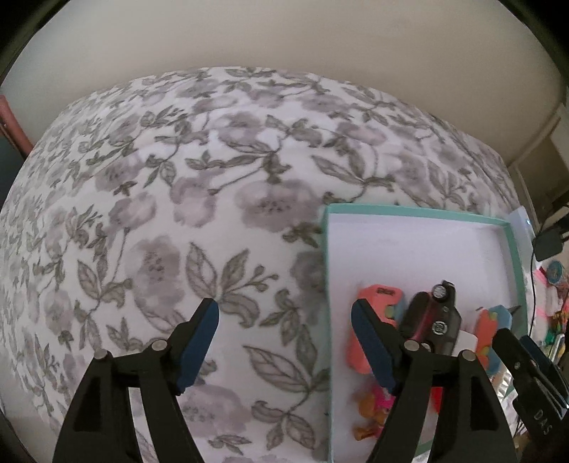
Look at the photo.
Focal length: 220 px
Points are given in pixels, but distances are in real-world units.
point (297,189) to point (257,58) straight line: 33.3 cm
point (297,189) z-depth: 20.5 cm
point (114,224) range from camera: 18.4 cm
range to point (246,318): 16.3 cm
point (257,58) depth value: 30.9 cm
